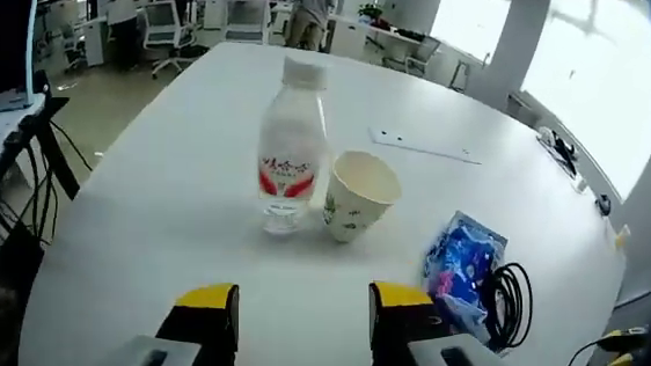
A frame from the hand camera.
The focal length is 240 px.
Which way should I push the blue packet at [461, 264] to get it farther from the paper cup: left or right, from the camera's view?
right
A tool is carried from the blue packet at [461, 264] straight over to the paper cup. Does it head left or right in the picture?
left
